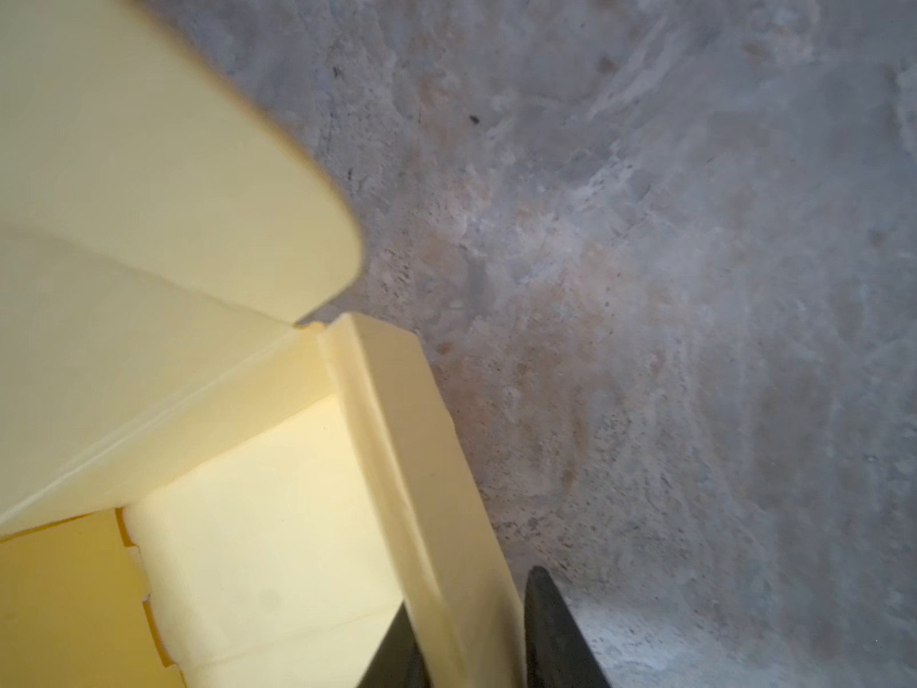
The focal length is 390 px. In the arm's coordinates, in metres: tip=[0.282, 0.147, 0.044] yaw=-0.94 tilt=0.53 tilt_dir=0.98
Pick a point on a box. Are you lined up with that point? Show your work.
Box: at (210, 488)
Where the gripper would land: (490, 537)
Error right in the picture ≈ -0.105 m
Error up in the picture ≈ 0.012 m
Picture right, in the arm's axes = (cos(yaw), sin(yaw)) = (cos(-0.94), sin(-0.94)) = (0.590, -0.808)
Picture up, in the arm's axes = (-sin(yaw), cos(yaw)) = (0.808, 0.590)
Move = error right · picture right + error up · picture up = -0.105 · (0.590, -0.808) + 0.012 · (0.808, 0.590) = (-0.052, 0.092) m
New position = tip + move = (0.282, 0.147) + (-0.052, 0.092) = (0.230, 0.239) m
Length of the move = √((-0.052)² + 0.092²) = 0.106 m
Lined up (within 0.02 m)? 0.106 ≥ 0.02, so no
